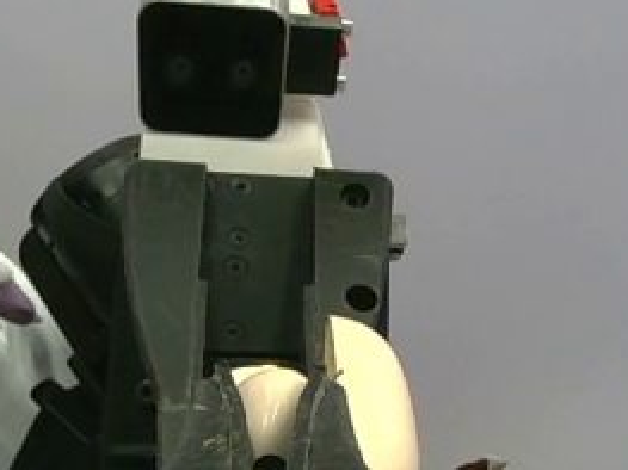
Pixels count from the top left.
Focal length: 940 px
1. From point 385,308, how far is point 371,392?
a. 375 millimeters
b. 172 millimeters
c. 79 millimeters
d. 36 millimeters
c
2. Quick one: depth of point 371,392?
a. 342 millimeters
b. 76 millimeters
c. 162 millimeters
c
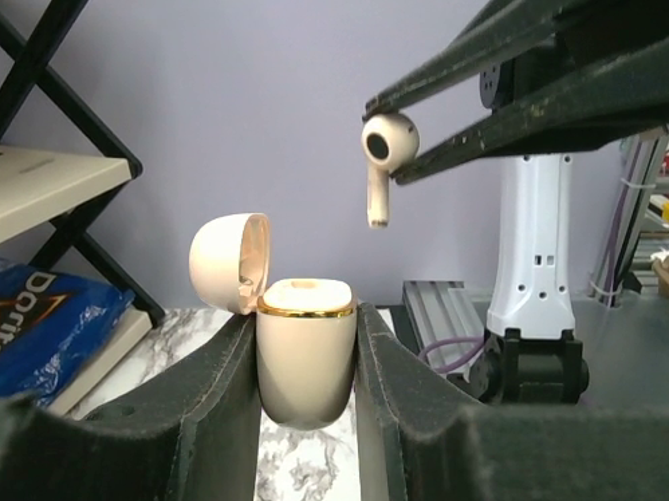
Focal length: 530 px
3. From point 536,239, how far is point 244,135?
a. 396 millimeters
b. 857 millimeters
a
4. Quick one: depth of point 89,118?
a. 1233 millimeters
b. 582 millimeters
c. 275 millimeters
b
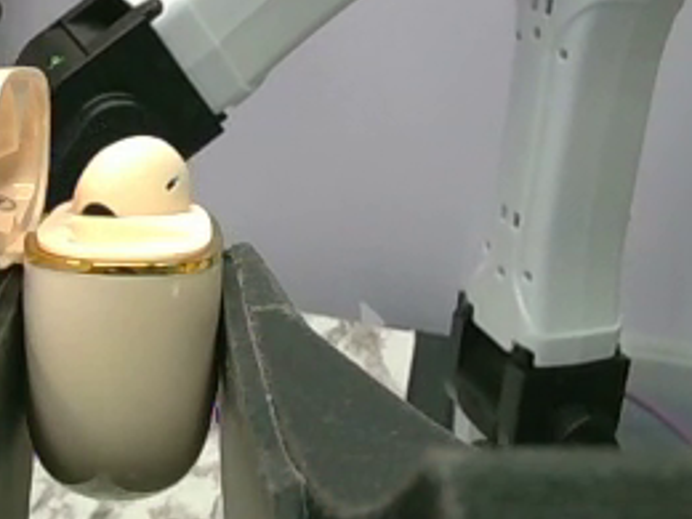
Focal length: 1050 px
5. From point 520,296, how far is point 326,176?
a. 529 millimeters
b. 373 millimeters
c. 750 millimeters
b
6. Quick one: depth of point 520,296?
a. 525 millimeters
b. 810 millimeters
a
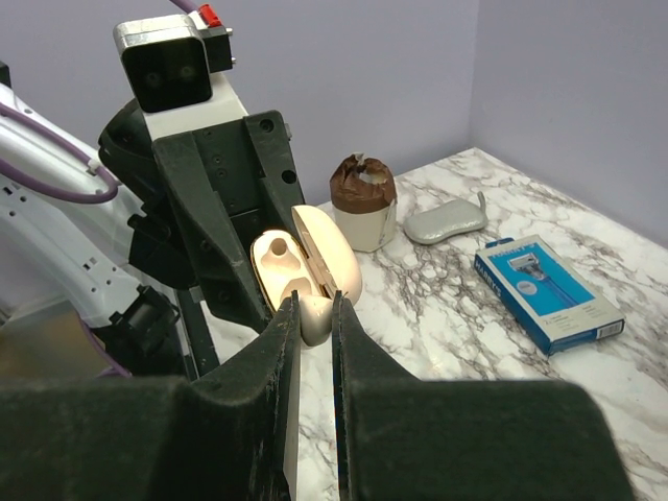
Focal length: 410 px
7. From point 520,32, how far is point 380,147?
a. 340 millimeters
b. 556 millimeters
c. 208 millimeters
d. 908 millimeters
a
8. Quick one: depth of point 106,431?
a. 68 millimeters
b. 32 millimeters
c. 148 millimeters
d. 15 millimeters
b
